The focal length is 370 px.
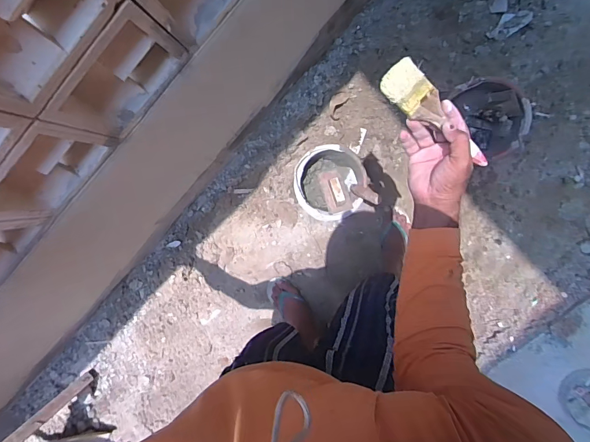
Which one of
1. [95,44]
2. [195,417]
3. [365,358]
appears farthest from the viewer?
[365,358]

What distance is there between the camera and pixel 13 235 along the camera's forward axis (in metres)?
0.70

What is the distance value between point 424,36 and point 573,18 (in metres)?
0.46

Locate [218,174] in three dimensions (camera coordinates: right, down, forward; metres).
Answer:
(-0.268, -0.164, 1.304)

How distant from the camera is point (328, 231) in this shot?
1.39 meters

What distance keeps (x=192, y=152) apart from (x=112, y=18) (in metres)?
0.77

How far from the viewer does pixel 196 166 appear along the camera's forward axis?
1258 mm

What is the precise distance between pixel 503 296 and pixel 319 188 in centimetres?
75.0

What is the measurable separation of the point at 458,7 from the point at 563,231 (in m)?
0.83

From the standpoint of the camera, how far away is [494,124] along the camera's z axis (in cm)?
111.4

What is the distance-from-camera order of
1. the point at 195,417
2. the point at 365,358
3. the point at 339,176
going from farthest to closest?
the point at 339,176
the point at 365,358
the point at 195,417

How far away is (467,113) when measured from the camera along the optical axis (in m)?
1.18

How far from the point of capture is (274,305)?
4.914 feet

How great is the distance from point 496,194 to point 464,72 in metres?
0.43

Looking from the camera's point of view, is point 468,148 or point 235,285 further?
point 235,285

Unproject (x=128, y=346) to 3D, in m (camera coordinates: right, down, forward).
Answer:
(-0.644, 0.485, 1.430)

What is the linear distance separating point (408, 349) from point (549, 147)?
1117mm

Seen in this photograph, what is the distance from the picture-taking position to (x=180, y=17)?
61.5 cm

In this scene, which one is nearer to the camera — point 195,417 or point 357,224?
point 195,417

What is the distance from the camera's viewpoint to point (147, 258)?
1.38m

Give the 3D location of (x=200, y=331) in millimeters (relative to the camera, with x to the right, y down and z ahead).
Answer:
(-381, 443, 1492)

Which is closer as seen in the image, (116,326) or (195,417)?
(195,417)

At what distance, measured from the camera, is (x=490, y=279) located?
52.24 inches
